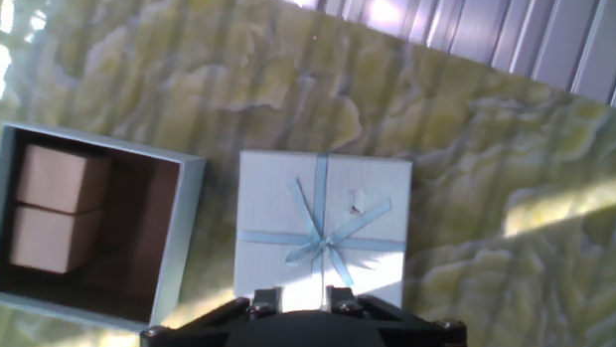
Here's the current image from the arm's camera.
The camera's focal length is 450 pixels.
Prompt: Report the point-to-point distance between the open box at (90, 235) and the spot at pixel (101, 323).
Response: About 7.9 centimeters

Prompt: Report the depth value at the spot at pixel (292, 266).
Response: About 37.4 centimeters

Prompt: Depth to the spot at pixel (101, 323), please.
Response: About 36.3 centimeters

